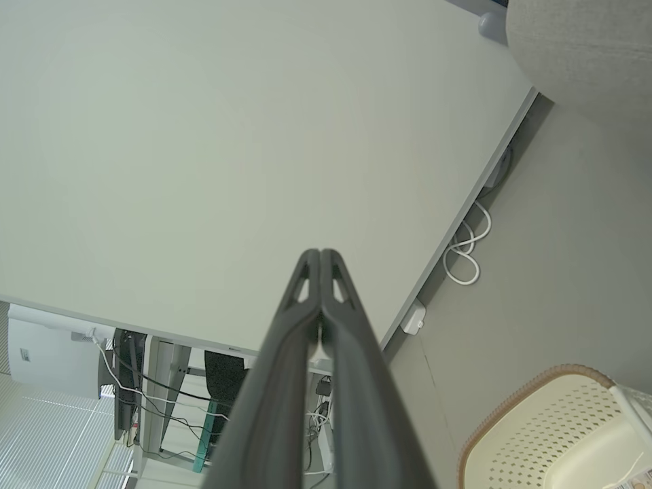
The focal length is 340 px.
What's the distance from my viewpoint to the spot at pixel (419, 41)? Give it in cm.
About 60.7 cm.
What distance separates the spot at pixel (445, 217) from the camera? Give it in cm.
That's 80.4 cm.
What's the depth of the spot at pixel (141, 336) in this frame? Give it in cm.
Its depth is about 101.7 cm.
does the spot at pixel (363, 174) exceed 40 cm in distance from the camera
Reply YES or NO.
YES
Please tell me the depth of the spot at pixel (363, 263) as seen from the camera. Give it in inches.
The camera is 33.8 in from the spot at pixel (363, 263).
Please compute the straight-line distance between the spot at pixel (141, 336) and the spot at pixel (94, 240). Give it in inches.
That's roughly 15.0 in.
